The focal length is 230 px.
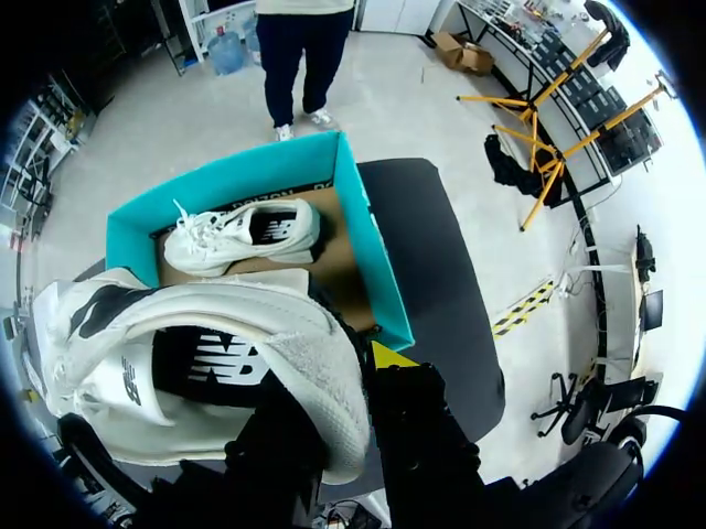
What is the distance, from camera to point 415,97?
1.501 meters

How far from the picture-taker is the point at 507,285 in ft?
4.395

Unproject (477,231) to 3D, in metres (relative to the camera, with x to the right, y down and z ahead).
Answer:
(0.793, -0.183, 1.369)

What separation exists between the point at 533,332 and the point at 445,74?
8.032 ft

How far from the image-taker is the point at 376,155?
4.452 feet

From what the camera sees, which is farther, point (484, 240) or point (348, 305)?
point (484, 240)

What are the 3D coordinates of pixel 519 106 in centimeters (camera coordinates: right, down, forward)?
(183.3, -172.3, 169.2)

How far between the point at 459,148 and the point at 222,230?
1.713 meters

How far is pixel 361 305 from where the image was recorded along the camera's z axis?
1.279 feet

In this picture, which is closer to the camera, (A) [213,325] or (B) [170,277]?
(A) [213,325]

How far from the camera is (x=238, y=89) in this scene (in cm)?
130.5

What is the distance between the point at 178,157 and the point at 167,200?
56.44 inches

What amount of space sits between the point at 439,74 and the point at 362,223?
234.3 cm

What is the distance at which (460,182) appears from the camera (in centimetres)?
141.5

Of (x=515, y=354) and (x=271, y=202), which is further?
(x=515, y=354)

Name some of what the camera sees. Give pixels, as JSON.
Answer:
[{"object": "shoe", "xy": [222, 365]}]

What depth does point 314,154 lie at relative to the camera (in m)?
0.311

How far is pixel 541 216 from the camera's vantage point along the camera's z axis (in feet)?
4.921
